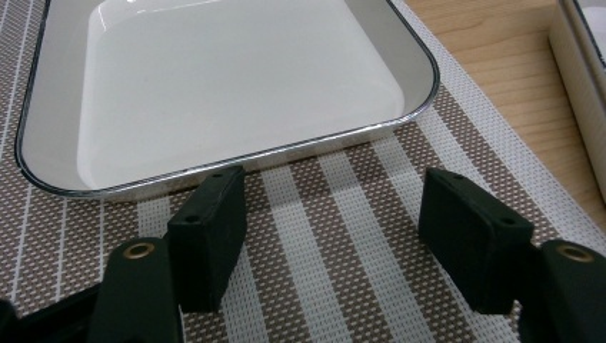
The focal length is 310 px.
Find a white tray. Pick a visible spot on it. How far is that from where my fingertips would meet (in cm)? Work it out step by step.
Where the fingertips would meet: at (330, 193), depth ≈ 11.4 cm
White tray: at (236, 86), depth ≈ 14.0 cm
Forward = object depth - fingertip depth = 14.0 - 11.4 = 2.6 cm
Right of the fingertips ≈ -4.0 cm
Down from the fingertips ≈ -4.6 cm
Total distance = sqrt(forward^2 + right^2 + down^2) = sqrt(2.6^2 + (-4.0)^2 + (-4.6)^2) = 6.6 cm
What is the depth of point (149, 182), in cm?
10.0
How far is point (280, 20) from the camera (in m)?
0.165
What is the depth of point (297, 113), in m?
0.132
